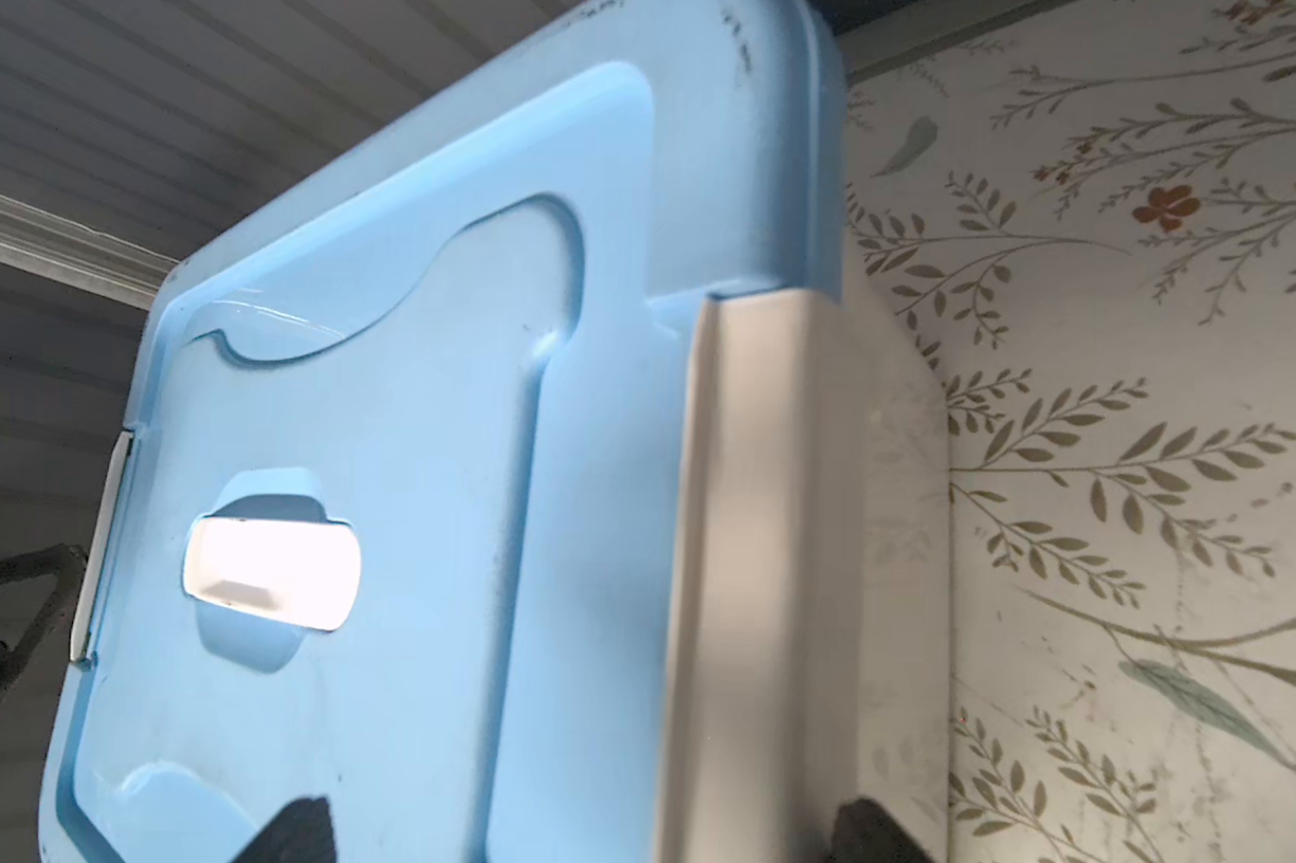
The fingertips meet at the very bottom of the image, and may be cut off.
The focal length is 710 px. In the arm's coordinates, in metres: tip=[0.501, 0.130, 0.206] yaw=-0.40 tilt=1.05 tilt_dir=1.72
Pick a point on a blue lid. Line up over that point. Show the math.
Blue lid: at (418, 351)
Going straight down, the gripper lands at: (640, 827)
Gap right in the image ≈ -0.059 m
Gap up in the image ≈ 0.091 m
Image right, in the arm's axes = (cos(yaw), sin(yaw)) = (cos(-0.40), sin(-0.40)) = (0.921, -0.389)
Image up, in the arm's axes = (-sin(yaw), cos(yaw)) = (0.389, 0.921)
Move = gap right · image right + gap up · image up = -0.059 · (0.921, -0.389) + 0.091 · (0.389, 0.921) = (-0.019, 0.107) m
Goal = tip + move = (0.501, 0.130) + (-0.019, 0.107) = (0.482, 0.237) m
Length of the move = √((-0.019)² + 0.107²) = 0.109 m
Lined up to begin with (within 0.02 m)? 0.109 ≥ 0.02, so no
